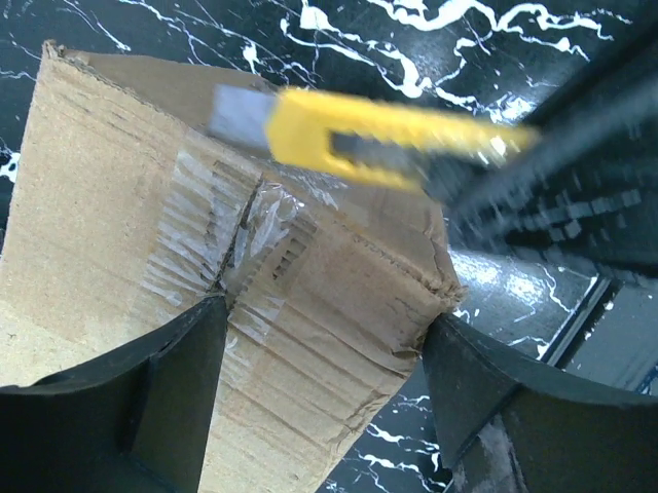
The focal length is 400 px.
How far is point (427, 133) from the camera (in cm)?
9.0
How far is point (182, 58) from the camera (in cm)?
27.9
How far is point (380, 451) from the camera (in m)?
0.380
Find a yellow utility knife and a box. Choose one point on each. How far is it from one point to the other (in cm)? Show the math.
Yellow utility knife: pixel (357, 139), depth ≈ 9.8 cm
Box: pixel (140, 218), depth ≈ 12.9 cm
Difference across the image ≈ 7.0 cm
Depth difference = 12.9 - 9.8 = 3.1 cm
Straight-line distance = √(difference across the image² + depth difference²) = √(7.0² + 3.1²) = 7.7 cm
